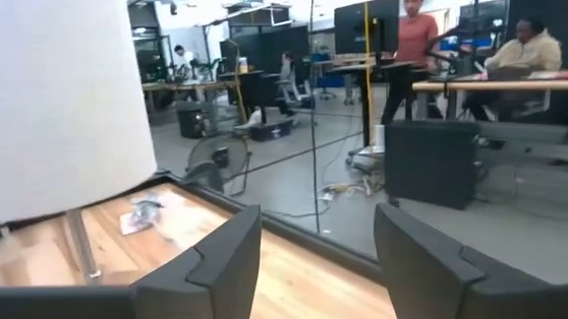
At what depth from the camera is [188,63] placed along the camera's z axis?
4996 mm

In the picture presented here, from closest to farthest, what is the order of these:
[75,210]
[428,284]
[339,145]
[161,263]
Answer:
1. [428,284]
2. [75,210]
3. [161,263]
4. [339,145]

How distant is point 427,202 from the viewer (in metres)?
2.45

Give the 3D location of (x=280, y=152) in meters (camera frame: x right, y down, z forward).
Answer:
(-0.044, -0.083, 4.242)

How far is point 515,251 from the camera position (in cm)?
182.6

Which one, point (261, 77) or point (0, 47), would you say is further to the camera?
point (261, 77)

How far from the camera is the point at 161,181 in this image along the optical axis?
790 mm

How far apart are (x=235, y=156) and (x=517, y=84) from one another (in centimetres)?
221.8

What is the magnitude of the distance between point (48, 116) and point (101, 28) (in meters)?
0.07

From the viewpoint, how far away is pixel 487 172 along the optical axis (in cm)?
271.6

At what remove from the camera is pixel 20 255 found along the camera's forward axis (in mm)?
514

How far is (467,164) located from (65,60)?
2432 mm

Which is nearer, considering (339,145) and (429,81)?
(429,81)

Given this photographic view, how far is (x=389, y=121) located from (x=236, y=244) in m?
2.84

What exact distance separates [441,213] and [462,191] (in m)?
0.21

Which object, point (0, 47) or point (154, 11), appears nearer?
point (0, 47)

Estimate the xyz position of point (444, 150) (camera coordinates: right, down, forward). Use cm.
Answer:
(111.7, -6.0, 227.1)

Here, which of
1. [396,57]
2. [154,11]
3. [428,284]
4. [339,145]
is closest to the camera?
[428,284]

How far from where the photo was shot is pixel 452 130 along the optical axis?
7.234 ft

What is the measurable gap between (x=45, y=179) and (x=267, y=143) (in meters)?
4.54

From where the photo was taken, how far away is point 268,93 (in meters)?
5.16

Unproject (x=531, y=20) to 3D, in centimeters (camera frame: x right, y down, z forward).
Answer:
(194.4, -108.8, 253.5)

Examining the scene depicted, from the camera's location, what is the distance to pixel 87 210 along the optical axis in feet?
2.18
